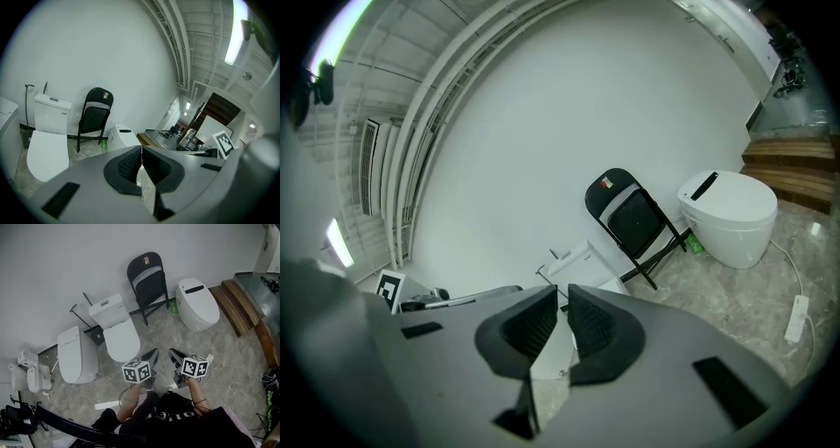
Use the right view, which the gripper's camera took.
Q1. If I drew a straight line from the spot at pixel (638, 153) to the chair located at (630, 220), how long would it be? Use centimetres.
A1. Straight-line distance, the spot at pixel (638, 153) to the chair located at (630, 220): 53.8 cm.

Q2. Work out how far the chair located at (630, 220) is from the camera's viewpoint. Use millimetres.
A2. The depth of the chair located at (630, 220) is 931 mm.

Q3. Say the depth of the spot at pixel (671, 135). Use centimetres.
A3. Seen from the camera, the spot at pixel (671, 135) lies at a depth of 79.1 cm.

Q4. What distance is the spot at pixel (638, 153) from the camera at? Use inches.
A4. The range from the camera to the spot at pixel (638, 153) is 35.2 in.

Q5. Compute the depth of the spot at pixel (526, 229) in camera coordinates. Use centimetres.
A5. Measured from the camera, the spot at pixel (526, 229) is 123.6 cm away.

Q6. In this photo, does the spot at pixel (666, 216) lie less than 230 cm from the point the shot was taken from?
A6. yes

